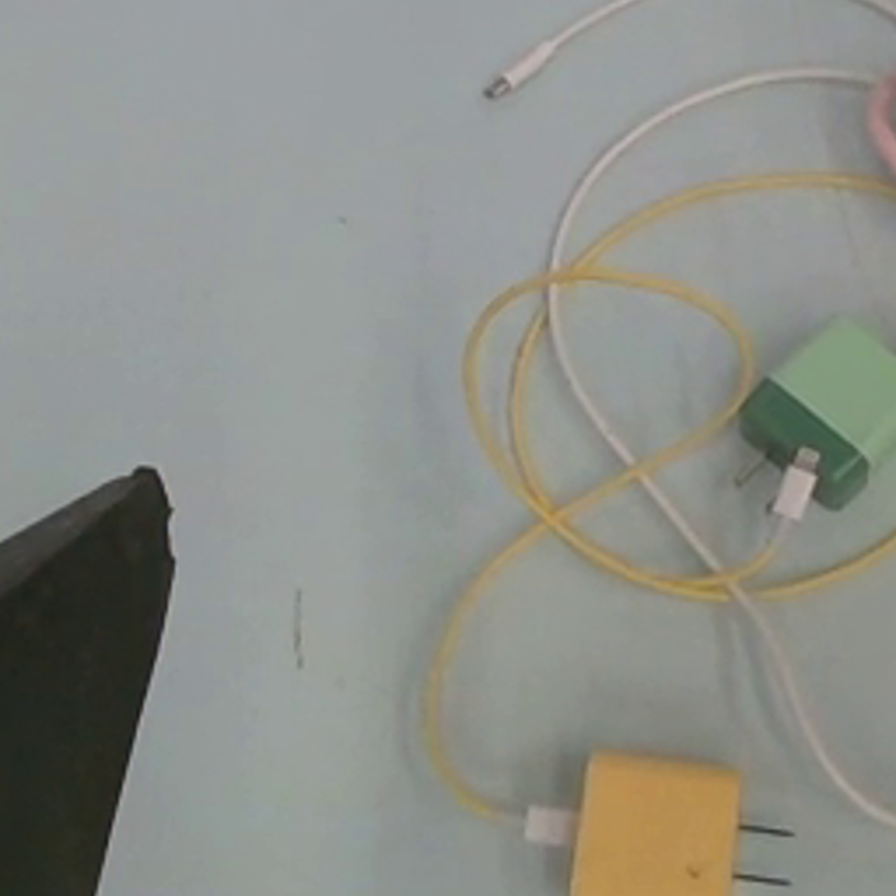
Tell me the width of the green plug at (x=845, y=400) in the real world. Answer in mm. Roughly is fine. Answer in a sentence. The width of the green plug at (x=845, y=400) is 41 millimeters.
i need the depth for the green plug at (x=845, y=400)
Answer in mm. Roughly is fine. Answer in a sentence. Looking through the camera, the green plug at (x=845, y=400) is about 402 millimeters away.
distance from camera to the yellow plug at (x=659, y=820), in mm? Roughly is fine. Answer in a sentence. By my estimate, the yellow plug at (x=659, y=820) is 361 millimeters from the camera.
